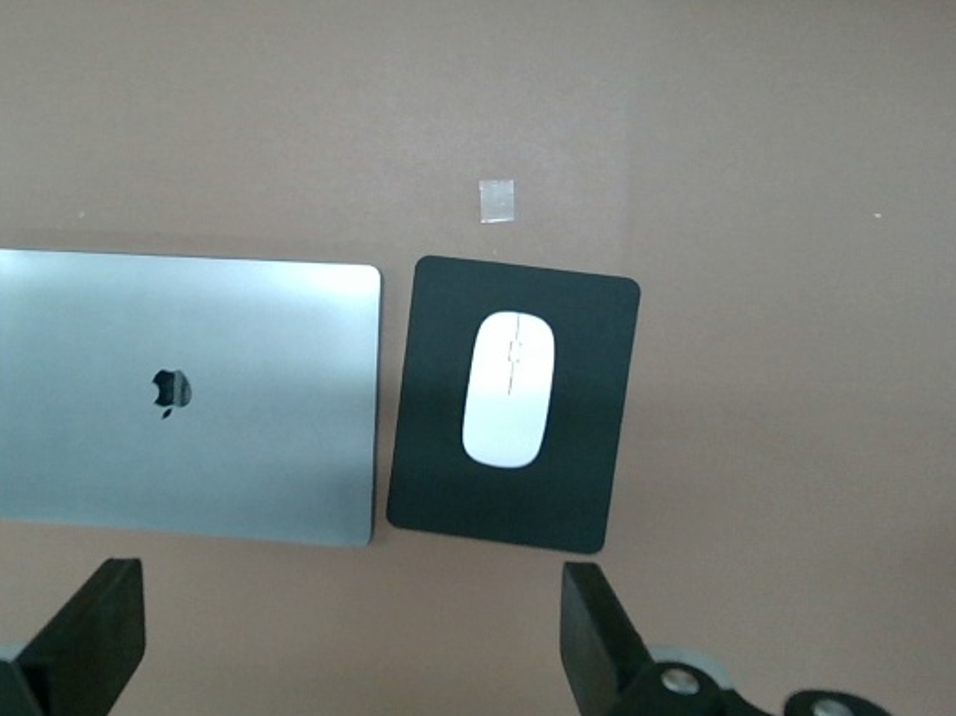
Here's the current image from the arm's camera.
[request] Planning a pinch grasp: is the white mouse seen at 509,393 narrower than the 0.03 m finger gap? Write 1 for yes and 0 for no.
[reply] 0
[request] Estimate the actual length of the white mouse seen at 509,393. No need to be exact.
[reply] about 12 cm
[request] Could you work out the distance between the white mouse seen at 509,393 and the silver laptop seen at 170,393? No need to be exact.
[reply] about 25 cm
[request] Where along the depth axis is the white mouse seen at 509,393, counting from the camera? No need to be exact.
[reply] about 52 cm
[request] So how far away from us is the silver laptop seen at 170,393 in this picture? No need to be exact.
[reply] about 53 cm
